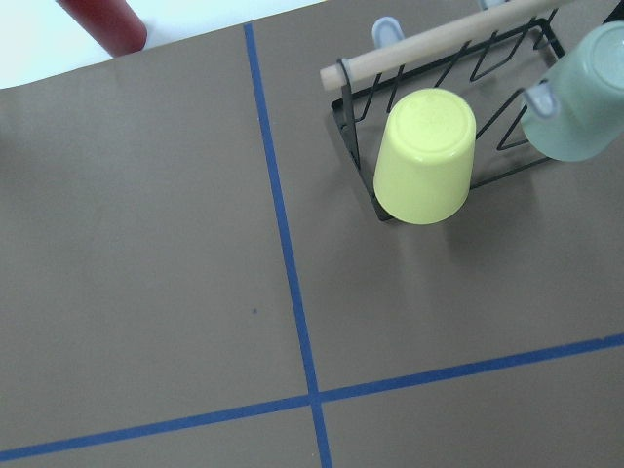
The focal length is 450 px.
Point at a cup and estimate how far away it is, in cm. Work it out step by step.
Position in the image: (421, 180)
Edge pixels: (413, 222), (440, 88)
Apparent span = sqrt((440 - 413)^2 + (222 - 88)^2) = 137 px
Real span: about 10.4 cm
Depth = focal length * real span / apparent span = 450 * 10.4 / 137 = 34.2 cm
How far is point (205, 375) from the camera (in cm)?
45.7
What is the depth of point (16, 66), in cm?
60.3
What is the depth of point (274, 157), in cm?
47.9
